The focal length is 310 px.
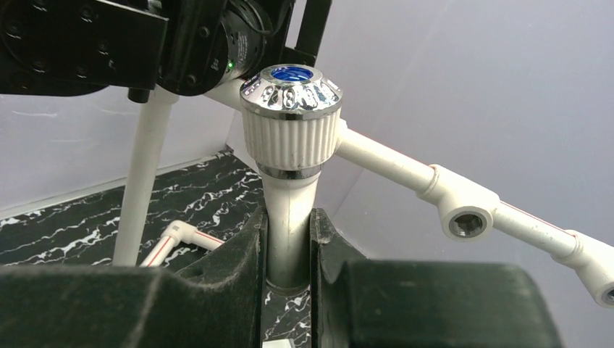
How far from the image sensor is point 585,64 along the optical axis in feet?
1.680

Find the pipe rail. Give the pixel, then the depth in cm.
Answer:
[463, 217], 25.5 cm

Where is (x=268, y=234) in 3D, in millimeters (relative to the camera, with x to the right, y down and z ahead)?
(-13, 19, 106)

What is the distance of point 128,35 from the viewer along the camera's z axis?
13.2 cm

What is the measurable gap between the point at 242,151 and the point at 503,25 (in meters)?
0.685

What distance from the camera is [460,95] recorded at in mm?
612

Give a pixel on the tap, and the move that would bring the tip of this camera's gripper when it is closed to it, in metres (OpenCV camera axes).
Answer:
[289,123], offset (0.002, -0.035, -0.048)

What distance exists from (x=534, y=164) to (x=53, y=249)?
2.743ft

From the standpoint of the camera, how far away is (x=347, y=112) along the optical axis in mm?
734

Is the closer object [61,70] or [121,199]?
[61,70]

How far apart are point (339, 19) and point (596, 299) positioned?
2.107 ft

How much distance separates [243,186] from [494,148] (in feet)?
1.877

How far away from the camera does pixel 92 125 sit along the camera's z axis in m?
0.580

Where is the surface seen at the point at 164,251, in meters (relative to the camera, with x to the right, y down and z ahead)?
(-0.241, 0.126, 0.527)

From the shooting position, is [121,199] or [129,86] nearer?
[129,86]

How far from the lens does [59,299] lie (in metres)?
0.031

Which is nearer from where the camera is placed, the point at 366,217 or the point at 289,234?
the point at 289,234

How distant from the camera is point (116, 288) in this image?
0.032 meters

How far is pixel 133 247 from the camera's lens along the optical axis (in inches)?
14.03
